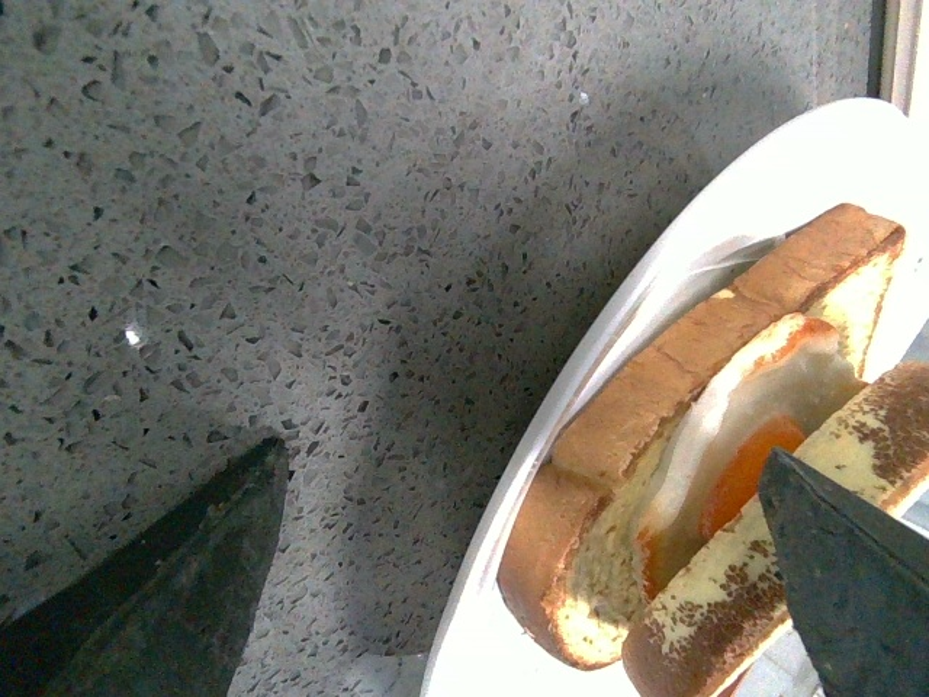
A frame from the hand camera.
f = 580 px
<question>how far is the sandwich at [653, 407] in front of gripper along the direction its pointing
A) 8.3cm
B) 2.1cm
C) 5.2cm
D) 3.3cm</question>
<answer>D</answer>
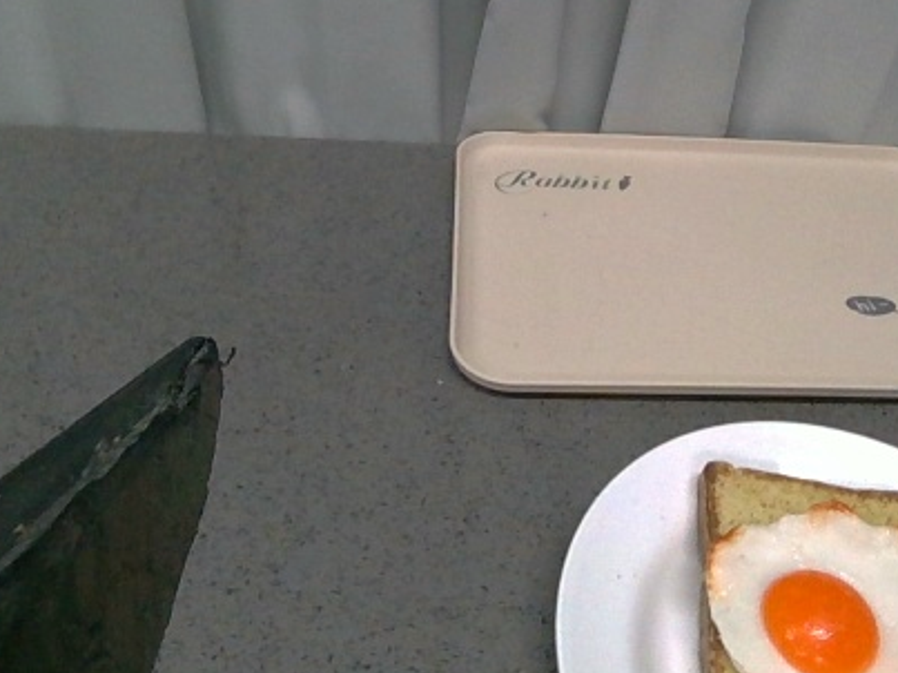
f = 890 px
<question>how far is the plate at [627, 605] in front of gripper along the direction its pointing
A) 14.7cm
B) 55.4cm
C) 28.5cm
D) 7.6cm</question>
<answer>A</answer>
